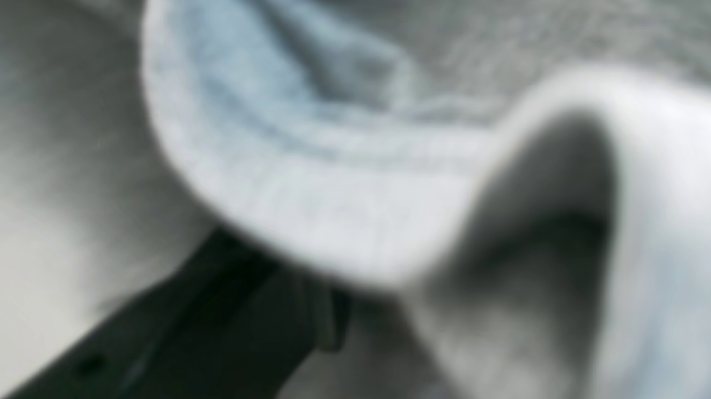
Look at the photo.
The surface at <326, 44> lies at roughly 11.6cm from the camera.
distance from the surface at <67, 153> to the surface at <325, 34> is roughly 5.9cm
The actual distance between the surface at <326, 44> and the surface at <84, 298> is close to 7.3cm.
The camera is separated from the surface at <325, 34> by 11.6cm.
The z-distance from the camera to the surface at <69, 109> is 11.6cm.
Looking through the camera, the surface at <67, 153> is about 11.6cm away.
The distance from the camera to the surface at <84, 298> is 11.5cm.
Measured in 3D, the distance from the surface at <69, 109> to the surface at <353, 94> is 5.9cm.
